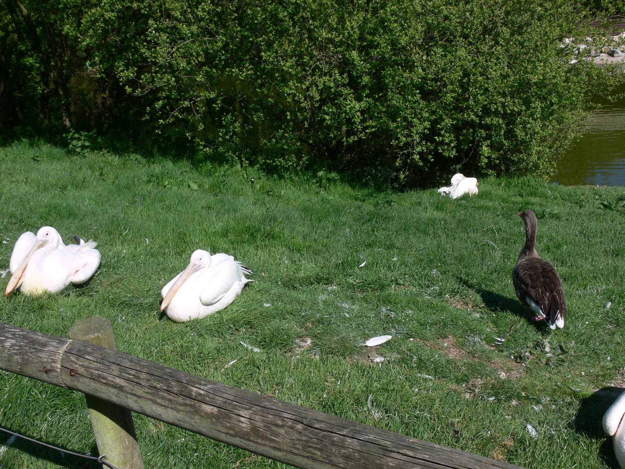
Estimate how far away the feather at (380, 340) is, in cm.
355.0
